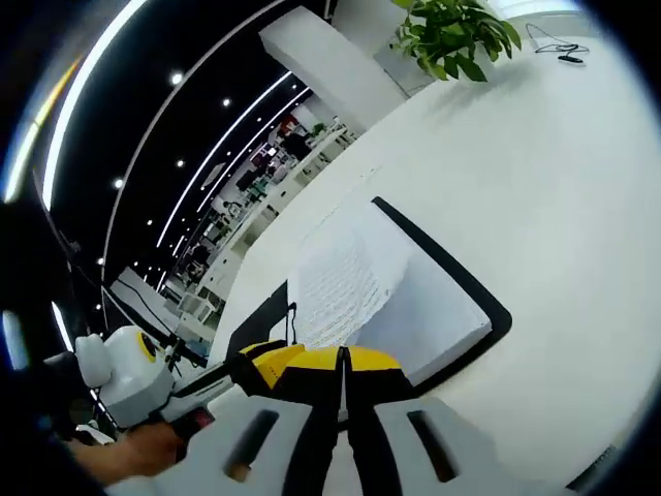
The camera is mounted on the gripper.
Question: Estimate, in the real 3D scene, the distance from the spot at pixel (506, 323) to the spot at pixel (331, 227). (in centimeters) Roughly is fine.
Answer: roughly 38 cm

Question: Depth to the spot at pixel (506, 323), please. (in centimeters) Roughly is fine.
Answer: It's 11 cm away.

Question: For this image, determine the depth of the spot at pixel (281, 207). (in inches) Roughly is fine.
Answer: Depth: 92 in.

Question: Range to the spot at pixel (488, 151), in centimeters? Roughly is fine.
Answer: It's about 23 cm away.

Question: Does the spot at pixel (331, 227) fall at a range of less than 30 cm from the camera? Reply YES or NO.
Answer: NO

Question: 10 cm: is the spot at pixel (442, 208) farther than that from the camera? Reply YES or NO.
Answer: YES

